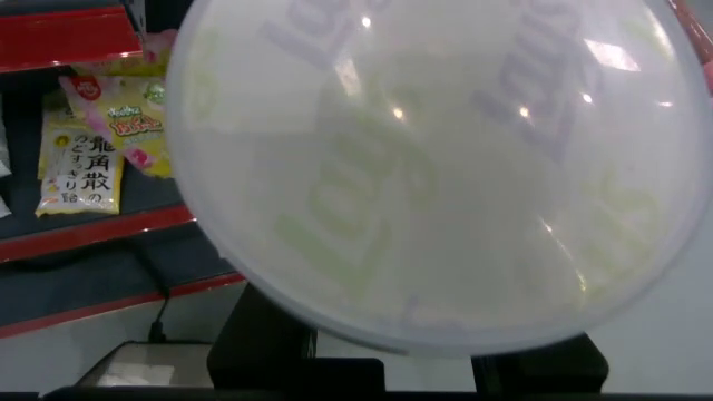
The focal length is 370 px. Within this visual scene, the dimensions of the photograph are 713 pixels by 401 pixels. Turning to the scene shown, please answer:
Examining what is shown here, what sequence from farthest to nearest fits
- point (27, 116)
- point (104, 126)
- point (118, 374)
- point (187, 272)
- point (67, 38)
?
point (187, 272), point (118, 374), point (27, 116), point (104, 126), point (67, 38)

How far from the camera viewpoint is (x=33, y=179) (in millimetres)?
658

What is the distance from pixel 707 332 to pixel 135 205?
158.2cm

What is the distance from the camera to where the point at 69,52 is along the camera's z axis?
1.004 feet

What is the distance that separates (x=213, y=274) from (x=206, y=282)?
28mm

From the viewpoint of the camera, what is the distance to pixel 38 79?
684mm

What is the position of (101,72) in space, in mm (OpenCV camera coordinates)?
(-378, -194, 541)

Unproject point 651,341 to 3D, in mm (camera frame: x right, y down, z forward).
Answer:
(895, 419, 1081)

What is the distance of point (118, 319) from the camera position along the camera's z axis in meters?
1.04

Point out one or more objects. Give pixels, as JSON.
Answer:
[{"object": "clear-lidded can", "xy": [422, 166]}]

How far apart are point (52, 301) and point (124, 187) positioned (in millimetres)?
555

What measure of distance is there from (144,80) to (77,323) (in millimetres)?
857

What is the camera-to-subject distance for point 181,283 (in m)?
1.01

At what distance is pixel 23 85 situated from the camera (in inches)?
27.09

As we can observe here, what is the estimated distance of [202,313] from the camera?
1.08 metres

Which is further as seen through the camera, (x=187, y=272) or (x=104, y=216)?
(x=187, y=272)

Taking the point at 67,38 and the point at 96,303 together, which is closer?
the point at 67,38

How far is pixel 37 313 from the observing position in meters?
0.95
